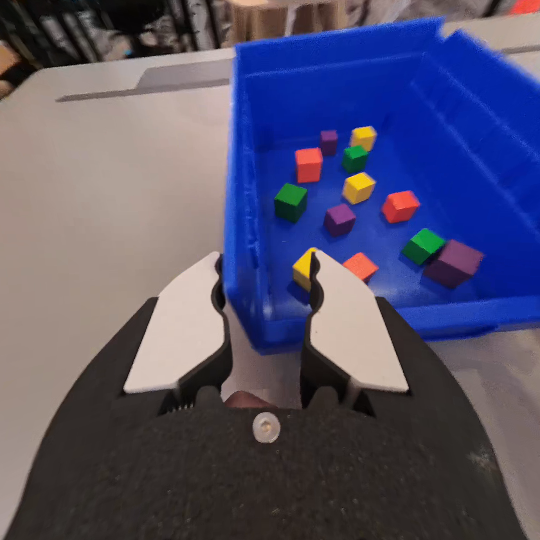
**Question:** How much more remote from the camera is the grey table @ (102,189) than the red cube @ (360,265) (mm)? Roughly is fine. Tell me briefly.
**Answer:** Just about 107 mm.

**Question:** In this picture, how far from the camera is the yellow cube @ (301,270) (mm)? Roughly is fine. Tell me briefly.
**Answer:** 182 mm from the camera.

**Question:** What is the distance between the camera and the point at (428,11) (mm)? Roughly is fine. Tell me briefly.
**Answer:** Maybe 2532 mm.

